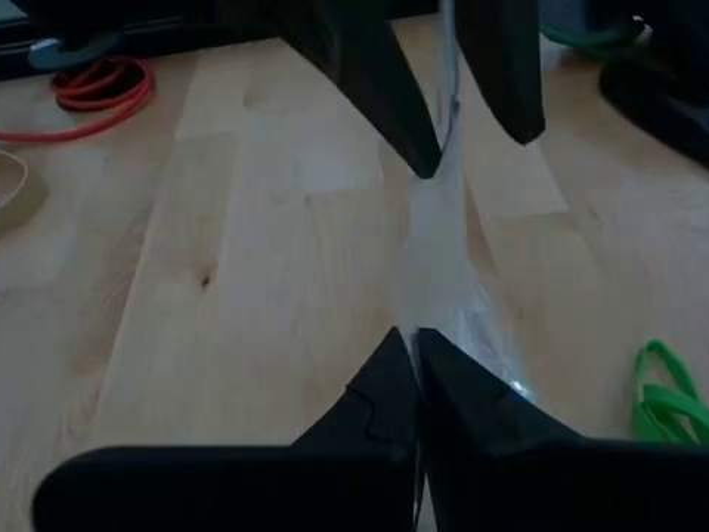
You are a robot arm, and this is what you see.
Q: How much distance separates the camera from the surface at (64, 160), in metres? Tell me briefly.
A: Looking through the camera, the surface at (64, 160) is about 0.31 m away.
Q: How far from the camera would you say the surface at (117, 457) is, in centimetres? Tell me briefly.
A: From the viewpoint of this photo, the surface at (117, 457) is 4 cm away.
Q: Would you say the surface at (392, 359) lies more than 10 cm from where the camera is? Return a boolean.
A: false
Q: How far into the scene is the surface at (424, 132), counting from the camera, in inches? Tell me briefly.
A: In this image, the depth of the surface at (424, 132) is roughly 4 in.
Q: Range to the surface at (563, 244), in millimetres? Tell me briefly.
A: The depth of the surface at (563, 244) is 215 mm.
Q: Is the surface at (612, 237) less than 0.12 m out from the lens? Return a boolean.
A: false
